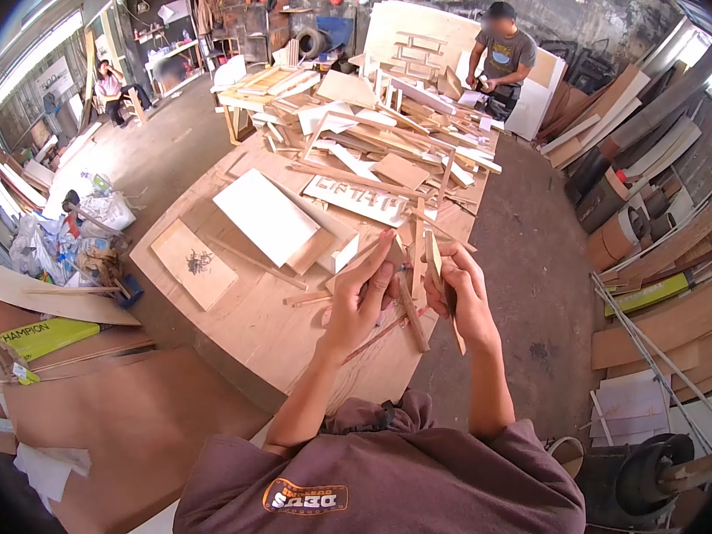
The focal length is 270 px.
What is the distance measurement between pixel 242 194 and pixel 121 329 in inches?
59.32

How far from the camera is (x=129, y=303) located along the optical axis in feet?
4.647

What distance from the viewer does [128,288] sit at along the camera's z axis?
4.643ft

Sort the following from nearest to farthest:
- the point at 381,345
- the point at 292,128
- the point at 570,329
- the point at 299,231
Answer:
the point at 381,345
the point at 299,231
the point at 292,128
the point at 570,329

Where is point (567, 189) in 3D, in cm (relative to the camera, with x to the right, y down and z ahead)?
(220.8, -78.9, 213.3)

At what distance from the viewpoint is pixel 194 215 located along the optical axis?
0.977 meters

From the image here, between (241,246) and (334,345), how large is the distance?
73.0 cm

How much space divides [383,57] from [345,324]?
11.280ft

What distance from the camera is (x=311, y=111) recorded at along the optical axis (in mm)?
1215

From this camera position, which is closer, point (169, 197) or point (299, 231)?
point (299, 231)

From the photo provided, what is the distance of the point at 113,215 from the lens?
1.556 meters

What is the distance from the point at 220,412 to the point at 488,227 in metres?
2.100

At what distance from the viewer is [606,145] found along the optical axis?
1.621 m

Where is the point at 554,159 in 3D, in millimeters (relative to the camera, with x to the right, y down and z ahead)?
(2264, -1211, 2338)

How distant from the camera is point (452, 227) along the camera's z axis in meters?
1.035

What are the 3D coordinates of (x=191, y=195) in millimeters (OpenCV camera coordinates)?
(-752, -318, 1049)

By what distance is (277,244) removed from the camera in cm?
87.3

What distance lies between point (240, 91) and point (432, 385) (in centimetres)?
250.8

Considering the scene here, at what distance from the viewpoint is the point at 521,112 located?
8.221ft

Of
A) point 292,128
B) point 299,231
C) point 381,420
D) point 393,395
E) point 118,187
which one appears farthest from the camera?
point 118,187

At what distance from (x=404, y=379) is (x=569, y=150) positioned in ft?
10.021

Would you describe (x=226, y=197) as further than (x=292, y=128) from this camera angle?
No

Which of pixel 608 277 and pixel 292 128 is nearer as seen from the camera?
pixel 292 128
